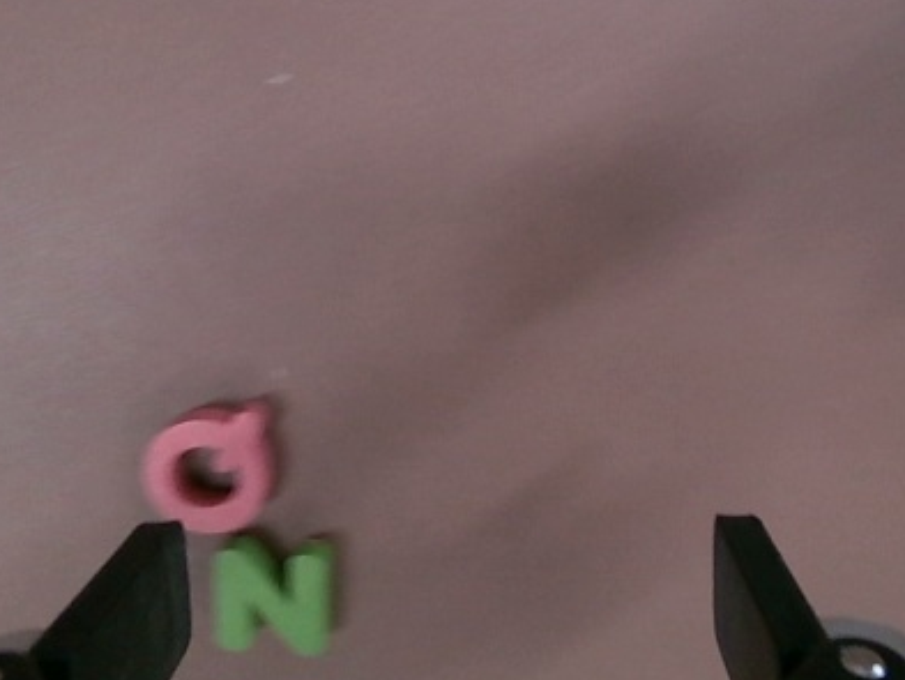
- Planning a pinch grasp: is the pink letter narrower than the 8cm finger gap?
= Yep
